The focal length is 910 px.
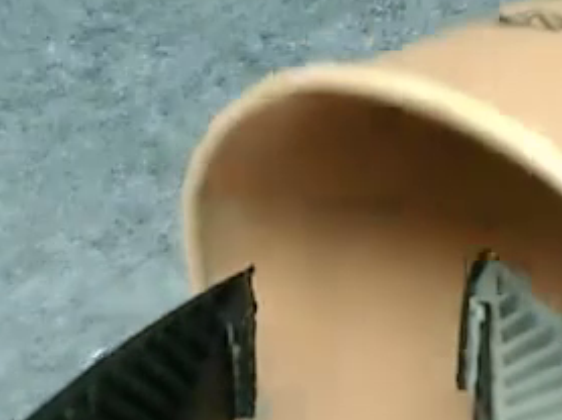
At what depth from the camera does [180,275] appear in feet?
0.648

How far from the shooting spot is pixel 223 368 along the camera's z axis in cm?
12.2

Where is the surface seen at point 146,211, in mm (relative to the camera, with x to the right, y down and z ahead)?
(-28, 0, 191)

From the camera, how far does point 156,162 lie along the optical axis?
186 millimetres

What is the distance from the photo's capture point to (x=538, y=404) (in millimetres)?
100

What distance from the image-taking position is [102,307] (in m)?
0.202

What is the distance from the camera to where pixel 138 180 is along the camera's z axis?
187 mm

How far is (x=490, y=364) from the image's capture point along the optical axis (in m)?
0.109

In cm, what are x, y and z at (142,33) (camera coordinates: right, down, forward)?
(-2.6, -3.4, 17.3)

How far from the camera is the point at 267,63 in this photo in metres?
0.174

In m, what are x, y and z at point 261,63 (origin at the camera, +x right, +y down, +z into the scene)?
(-0.004, -0.028, 0.174)

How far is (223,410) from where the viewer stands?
4.83 inches
